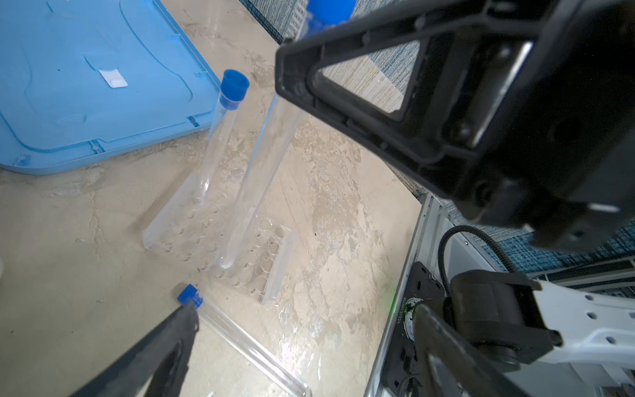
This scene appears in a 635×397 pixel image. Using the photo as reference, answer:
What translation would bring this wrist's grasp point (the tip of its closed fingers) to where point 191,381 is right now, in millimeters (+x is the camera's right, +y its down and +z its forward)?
(-95, 101, 96)

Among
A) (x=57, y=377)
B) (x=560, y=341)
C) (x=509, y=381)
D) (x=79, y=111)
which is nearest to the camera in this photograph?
(x=509, y=381)

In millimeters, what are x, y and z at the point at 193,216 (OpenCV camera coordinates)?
(-125, 27, 250)

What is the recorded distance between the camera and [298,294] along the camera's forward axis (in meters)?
0.27

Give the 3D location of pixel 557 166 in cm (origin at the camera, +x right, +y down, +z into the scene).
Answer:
(6.9, -0.6, 6.0)

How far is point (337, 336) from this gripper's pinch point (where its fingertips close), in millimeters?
214

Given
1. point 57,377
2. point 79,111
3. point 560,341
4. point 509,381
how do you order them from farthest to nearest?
1. point 79,111
2. point 560,341
3. point 57,377
4. point 509,381

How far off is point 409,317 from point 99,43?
1.759 ft

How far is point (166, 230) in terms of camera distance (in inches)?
9.10

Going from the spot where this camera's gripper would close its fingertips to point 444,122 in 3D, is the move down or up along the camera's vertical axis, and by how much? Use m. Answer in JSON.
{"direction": "up", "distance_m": 0.073}

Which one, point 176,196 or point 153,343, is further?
point 176,196

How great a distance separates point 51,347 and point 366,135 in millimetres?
255

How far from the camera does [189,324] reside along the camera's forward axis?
3.42 inches

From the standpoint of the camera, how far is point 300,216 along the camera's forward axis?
323mm

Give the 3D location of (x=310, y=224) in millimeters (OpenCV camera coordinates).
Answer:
(8, 44, 327)

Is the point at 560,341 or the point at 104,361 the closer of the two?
the point at 104,361

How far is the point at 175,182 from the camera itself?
0.848 feet

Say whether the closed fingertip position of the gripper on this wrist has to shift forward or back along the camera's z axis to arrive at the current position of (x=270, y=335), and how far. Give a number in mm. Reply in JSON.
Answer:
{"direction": "forward", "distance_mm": 141}

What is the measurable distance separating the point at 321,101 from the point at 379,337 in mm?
319

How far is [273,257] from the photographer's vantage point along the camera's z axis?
0.28m

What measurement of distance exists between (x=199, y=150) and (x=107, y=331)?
19.4 centimetres

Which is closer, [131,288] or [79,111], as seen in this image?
[131,288]

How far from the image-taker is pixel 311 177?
37.0 centimetres

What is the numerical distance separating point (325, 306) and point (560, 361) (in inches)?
8.62

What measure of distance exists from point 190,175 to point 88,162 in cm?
9.1

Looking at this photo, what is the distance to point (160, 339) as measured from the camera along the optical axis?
7.1cm

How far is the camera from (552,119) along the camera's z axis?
6.1 cm
